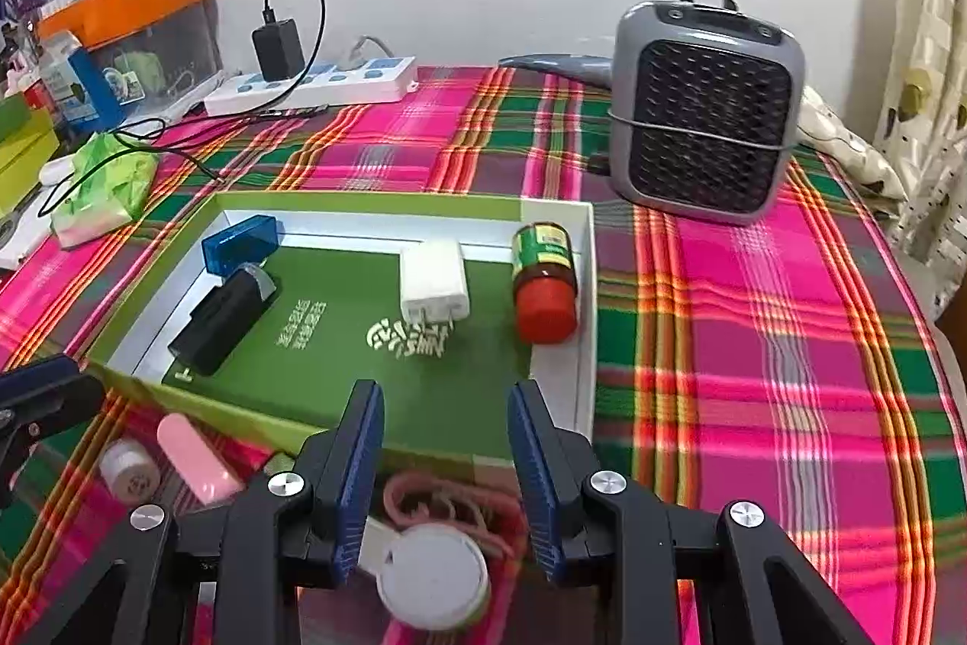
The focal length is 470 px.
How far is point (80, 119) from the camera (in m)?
0.548
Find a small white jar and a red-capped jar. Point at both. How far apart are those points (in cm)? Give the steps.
Small white jar: at (130, 469), depth ≈ 15.9 cm
Red-capped jar: at (545, 282), depth ≈ 20.4 cm
Gap across the image ≈ 19.9 cm
Depth gap = 20.4 - 15.9 = 4.5 cm
Distance = √(gap across the image² + depth gap²) = √(19.9² + 4.5²) = 20.4 cm
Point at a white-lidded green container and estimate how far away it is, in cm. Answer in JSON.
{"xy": [436, 577], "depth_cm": 12.0}
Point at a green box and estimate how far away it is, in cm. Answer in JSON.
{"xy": [367, 207], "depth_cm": 26.8}
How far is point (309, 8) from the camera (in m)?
0.607
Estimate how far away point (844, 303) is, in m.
0.205
